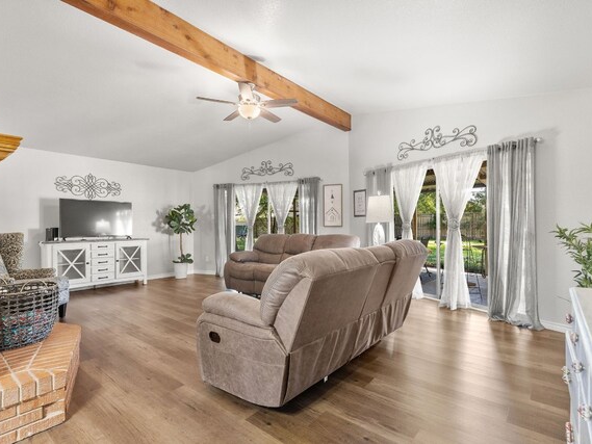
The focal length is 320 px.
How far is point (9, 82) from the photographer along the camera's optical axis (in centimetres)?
348

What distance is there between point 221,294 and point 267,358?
1.77 feet

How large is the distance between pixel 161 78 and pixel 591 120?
15.6 feet

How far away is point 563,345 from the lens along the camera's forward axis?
9.66 ft

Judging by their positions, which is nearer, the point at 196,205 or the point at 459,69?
the point at 459,69

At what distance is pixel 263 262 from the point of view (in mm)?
5541

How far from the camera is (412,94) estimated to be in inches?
162

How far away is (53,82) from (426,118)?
4677 millimetres

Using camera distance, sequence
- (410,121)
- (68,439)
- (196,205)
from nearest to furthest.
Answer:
1. (68,439)
2. (410,121)
3. (196,205)

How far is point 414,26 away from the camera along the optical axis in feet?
8.49

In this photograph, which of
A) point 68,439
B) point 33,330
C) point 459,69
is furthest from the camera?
point 459,69

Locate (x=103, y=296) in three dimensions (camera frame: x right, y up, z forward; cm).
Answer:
(-307, -120, 515)

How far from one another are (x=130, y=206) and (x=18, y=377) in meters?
4.85

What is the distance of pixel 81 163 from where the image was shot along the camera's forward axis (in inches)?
229

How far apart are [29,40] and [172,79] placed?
133cm

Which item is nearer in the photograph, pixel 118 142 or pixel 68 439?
pixel 68 439

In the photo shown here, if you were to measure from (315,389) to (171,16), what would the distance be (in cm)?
323

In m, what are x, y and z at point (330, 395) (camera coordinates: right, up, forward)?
(0.23, -1.16, 2.12)

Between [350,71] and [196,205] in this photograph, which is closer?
[350,71]

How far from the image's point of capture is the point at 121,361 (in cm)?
267

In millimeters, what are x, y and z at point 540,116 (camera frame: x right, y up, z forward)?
(2760, 1185, 3534)

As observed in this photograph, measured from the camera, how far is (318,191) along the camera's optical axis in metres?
5.98

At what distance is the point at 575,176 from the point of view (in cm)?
330
